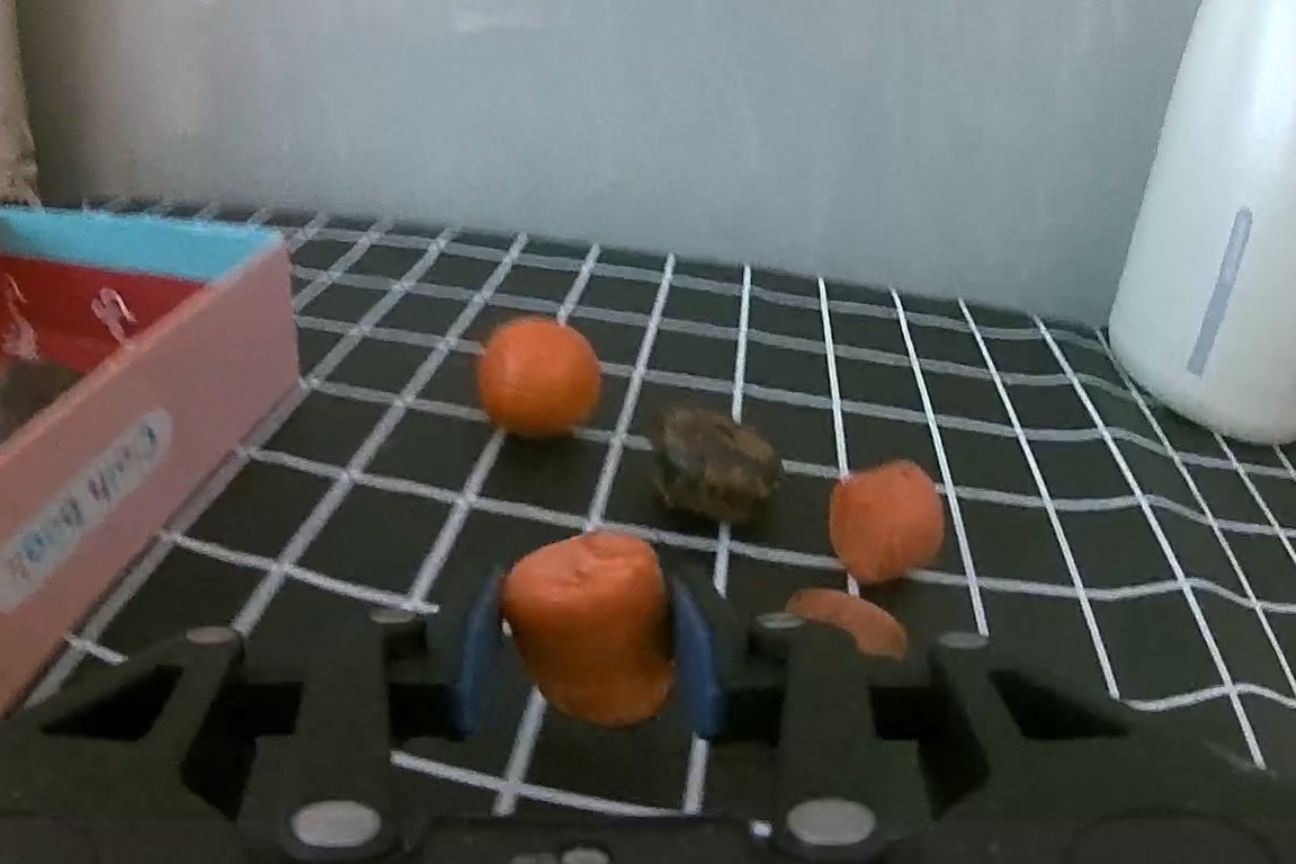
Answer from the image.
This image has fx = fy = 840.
> Suppose something hits the orange fruit at [539, 370] on the side next to the white jug. Does the orange fruit at [539, 370] move right or left in the image?
Left
> If you slide a sheet of paper down over the printed photo from its top edge, which of the orange fruit at [539, 370] or the white jug gets hidden first?
The white jug
> If this photo were mirrored left-to-right, would the white jug appear on the right or left of the orange fruit at [539, 370]?
Left
